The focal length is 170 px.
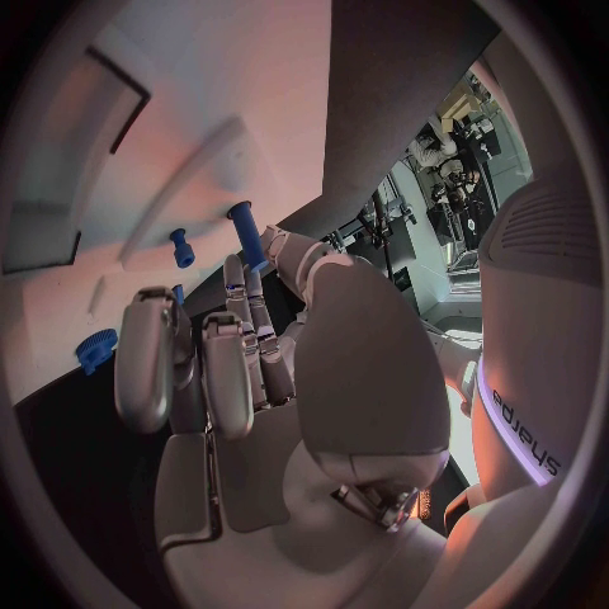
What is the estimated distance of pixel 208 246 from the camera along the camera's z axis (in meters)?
0.148

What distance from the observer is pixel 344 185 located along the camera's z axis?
0.793 feet

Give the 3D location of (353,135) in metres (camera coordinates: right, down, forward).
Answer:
(0.050, -0.125, 0.125)

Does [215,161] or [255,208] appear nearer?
[215,161]

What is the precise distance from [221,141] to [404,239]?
1636mm

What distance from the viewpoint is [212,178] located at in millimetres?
77

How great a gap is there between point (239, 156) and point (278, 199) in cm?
8.3

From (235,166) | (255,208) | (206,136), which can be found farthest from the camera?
(255,208)

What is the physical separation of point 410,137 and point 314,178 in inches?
6.11

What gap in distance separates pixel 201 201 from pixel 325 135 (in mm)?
95

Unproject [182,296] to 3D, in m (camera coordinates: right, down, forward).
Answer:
(-0.140, -0.008, 0.176)

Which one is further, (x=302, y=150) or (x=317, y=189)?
(x=317, y=189)

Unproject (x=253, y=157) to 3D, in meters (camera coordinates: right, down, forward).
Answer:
(-0.028, -0.070, 0.086)

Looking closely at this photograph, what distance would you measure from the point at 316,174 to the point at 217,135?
0.118 m

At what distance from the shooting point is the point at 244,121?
0.204 ft

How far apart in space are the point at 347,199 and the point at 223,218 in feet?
0.929

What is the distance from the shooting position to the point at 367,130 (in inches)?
4.90

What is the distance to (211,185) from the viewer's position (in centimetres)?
8.2

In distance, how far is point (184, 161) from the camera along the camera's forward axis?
0.198 feet

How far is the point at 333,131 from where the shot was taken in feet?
0.360

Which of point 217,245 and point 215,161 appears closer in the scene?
point 215,161

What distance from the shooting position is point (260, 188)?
119 millimetres

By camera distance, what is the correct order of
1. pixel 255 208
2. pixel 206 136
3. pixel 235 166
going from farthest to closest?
pixel 255 208, pixel 235 166, pixel 206 136
